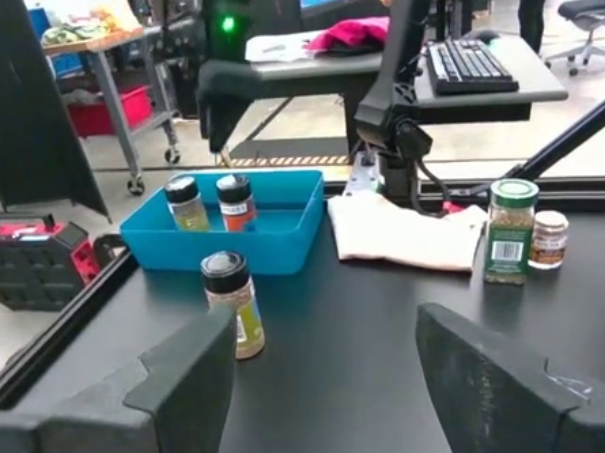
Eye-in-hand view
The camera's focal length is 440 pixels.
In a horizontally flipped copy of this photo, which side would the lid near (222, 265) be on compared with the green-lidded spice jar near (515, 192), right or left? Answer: right
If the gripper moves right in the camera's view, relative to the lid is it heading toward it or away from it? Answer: away from it
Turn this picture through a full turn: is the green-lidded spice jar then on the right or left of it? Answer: right
